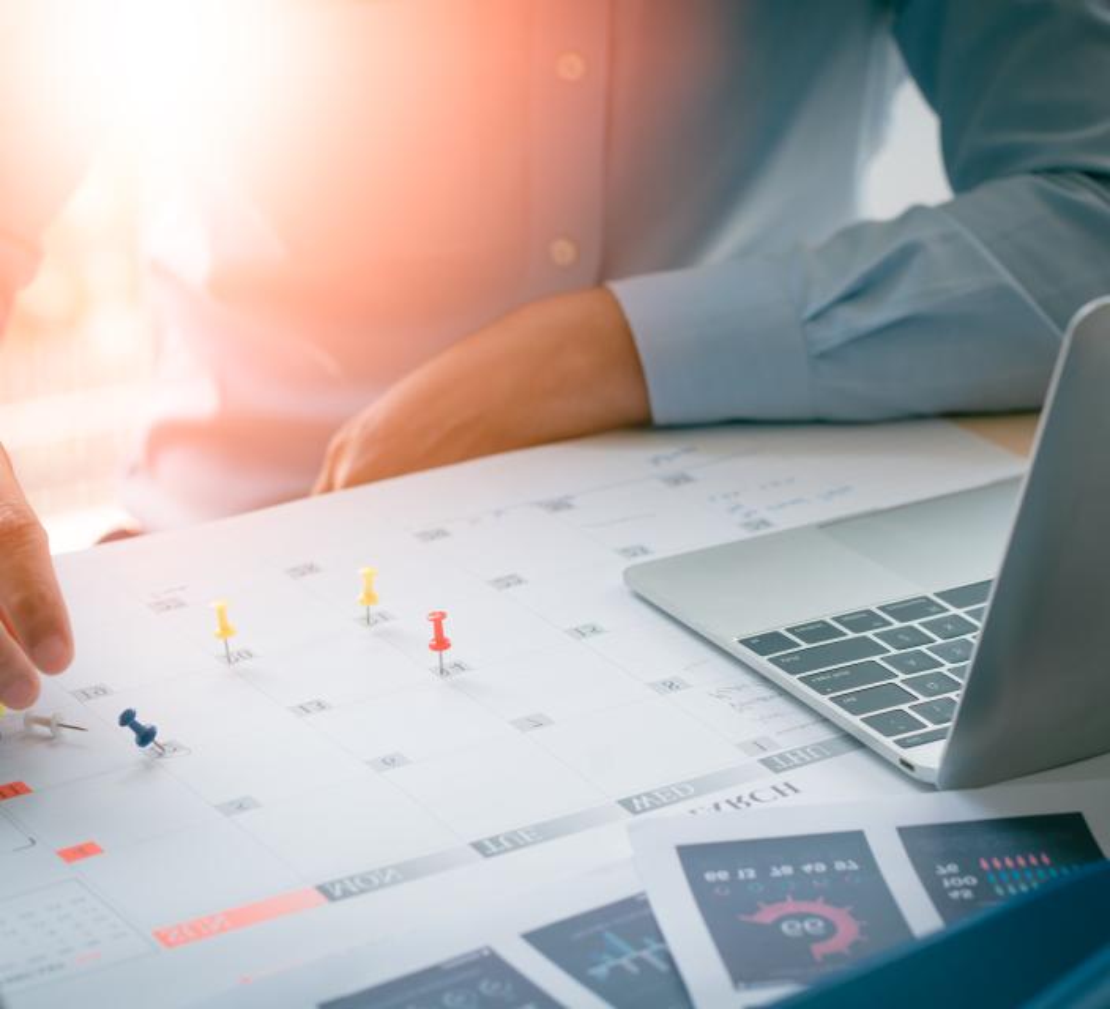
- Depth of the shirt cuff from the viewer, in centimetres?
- By my estimate, the shirt cuff is 116.2cm from the camera.
